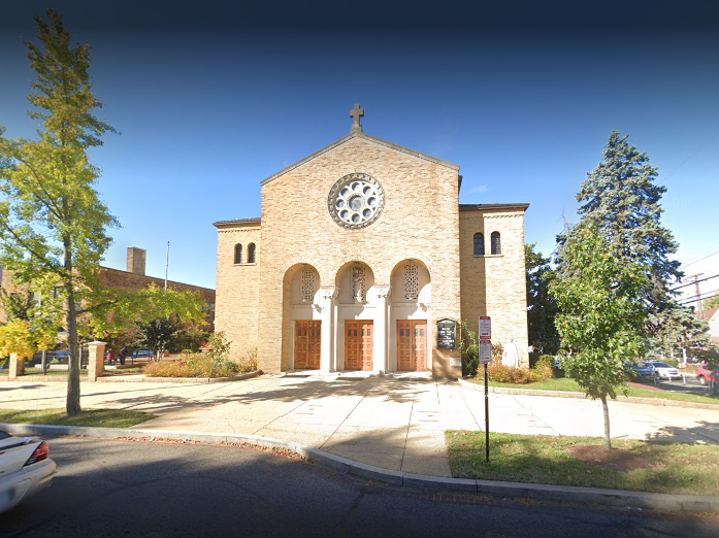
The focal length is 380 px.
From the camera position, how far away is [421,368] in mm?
19484

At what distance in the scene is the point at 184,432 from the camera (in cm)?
868

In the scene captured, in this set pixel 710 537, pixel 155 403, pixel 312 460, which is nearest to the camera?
pixel 710 537

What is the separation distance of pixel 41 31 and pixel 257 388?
516 inches

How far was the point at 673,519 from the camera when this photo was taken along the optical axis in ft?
16.6

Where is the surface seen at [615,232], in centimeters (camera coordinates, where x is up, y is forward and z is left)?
(190, 1952, -1328)

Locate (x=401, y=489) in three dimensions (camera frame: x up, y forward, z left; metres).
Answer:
(-3.55, 6.06, -0.68)

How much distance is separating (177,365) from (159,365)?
88 cm

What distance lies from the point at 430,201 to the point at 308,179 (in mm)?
6695

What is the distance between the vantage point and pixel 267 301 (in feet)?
65.1

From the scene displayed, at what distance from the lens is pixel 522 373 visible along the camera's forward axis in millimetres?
16094

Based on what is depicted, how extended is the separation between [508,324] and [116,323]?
1689 centimetres

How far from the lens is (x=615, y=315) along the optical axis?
23.1 ft

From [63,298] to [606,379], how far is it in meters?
13.4

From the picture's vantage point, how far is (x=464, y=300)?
784 inches

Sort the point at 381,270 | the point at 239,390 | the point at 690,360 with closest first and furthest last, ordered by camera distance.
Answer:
the point at 239,390, the point at 381,270, the point at 690,360

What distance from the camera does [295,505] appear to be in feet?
17.5

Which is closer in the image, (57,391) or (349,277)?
(57,391)

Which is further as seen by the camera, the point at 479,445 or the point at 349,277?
the point at 349,277

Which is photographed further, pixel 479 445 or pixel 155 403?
pixel 155 403

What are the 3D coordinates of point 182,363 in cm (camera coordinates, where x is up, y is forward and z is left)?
(-461, 1836, 866)

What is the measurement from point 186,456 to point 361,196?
15059 millimetres

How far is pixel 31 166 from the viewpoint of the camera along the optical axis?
9852 mm
